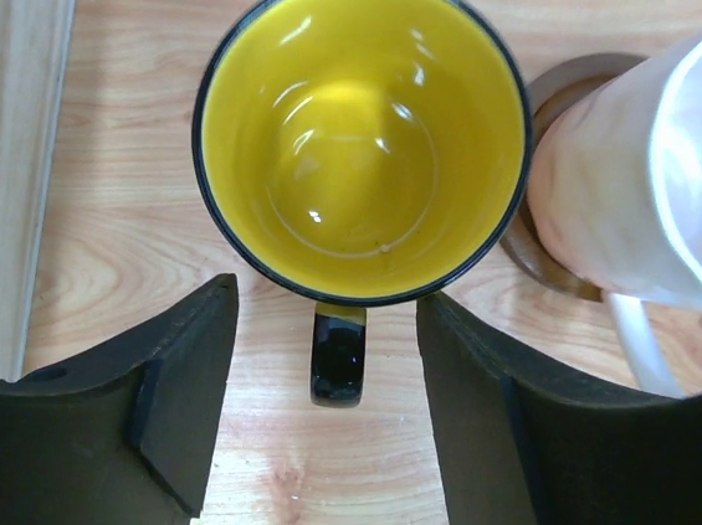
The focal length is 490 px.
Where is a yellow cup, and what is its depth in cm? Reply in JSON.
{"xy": [360, 134], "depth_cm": 19.4}
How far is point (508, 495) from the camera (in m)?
0.072
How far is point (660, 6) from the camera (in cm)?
22.1
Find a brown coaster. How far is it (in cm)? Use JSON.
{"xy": [544, 263], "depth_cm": 20.8}
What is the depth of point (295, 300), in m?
0.217
